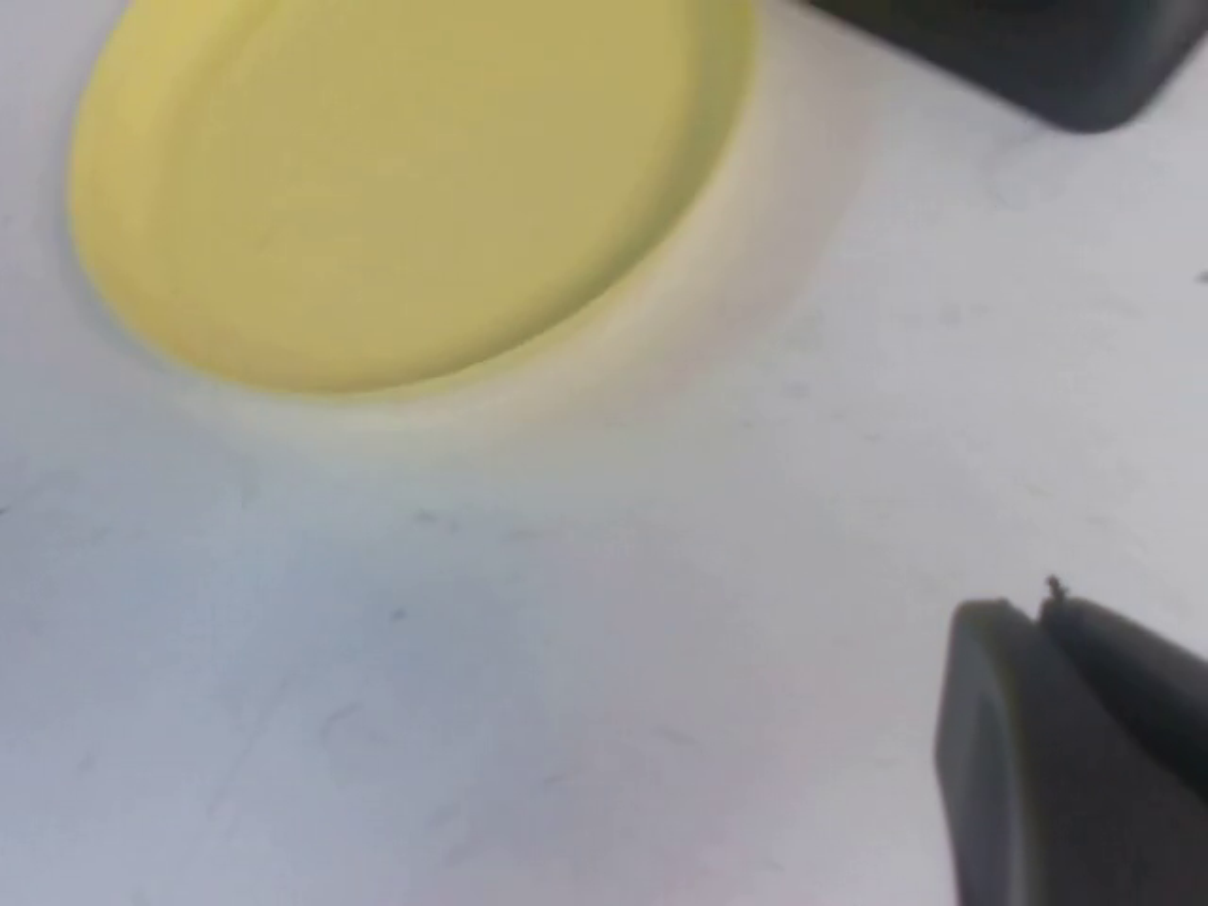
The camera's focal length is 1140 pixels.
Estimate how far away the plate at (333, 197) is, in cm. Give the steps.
Actual size ≈ 17.6 cm
Edge pixels: (70, 197), (695, 197)
Apparent size = 695 − 70 = 625 px
Depth = focal length × actual size / apparent size = 1140 × 17.6 / 625 = 32.1 cm
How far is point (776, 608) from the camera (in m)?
0.255
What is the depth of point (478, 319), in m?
0.295
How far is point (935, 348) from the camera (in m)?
0.276
